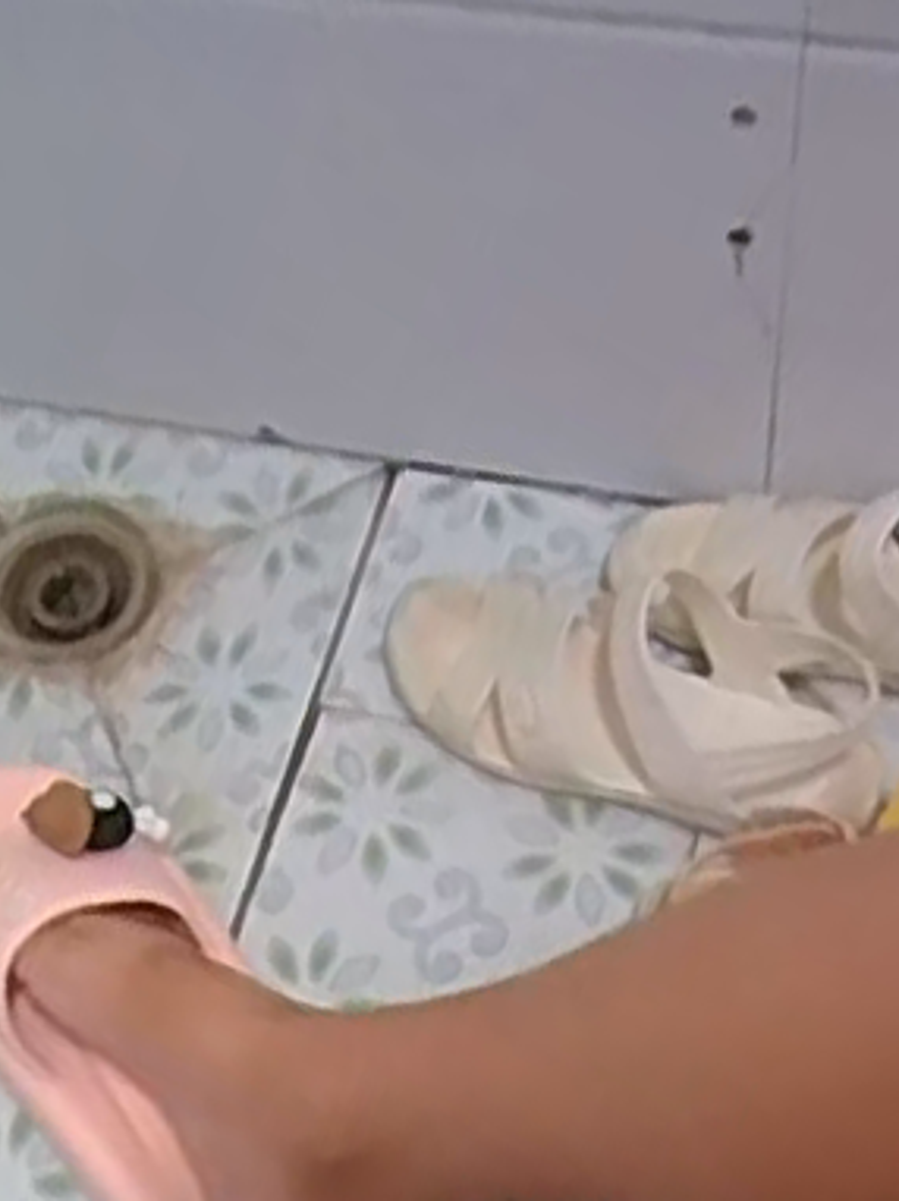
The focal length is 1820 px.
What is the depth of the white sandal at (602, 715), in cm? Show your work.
Opposite edges: (385, 633), (882, 756)
True size: about 23.9 cm
Size in pixels = sqrt((882 - 385)^2 + (756 - 633)^2) = 512 px
Depth = focal length * true size / size in pixels = 1820 * 23.9 / 512 = 85.0 cm
